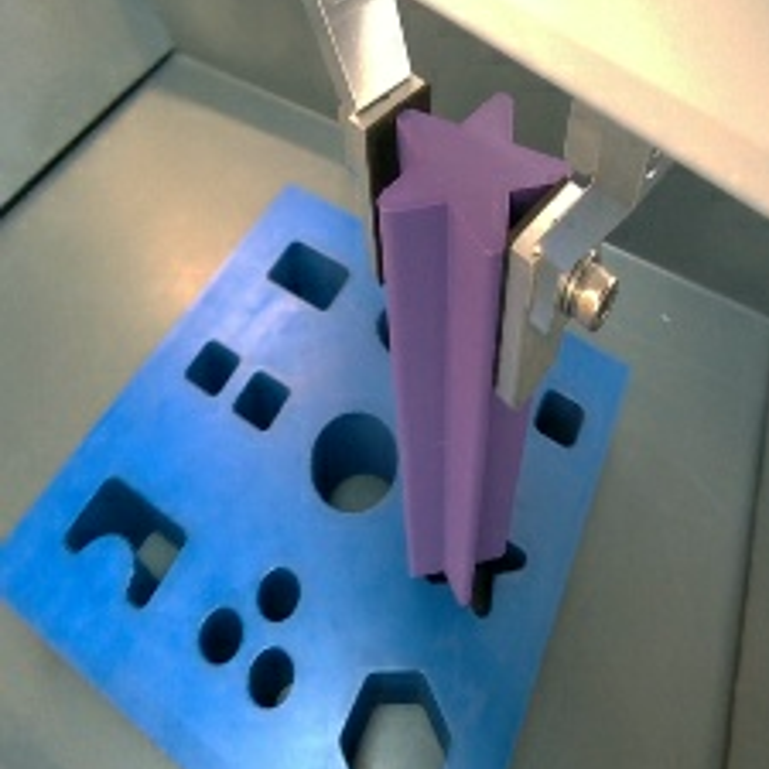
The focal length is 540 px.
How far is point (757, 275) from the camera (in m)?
0.364
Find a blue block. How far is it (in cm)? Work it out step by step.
Pixel: (217, 469)
Endpoints: (104, 420), (539, 657)
Apparent size = √((539 - 104)² + (657 - 420)²) = 495 px
Real size ≈ 22.7 cm
Distance = focal length × real size / apparent size = 540 × 22.7 / 495 = 24.8 cm
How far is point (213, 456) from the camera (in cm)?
26.1
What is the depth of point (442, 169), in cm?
12.6
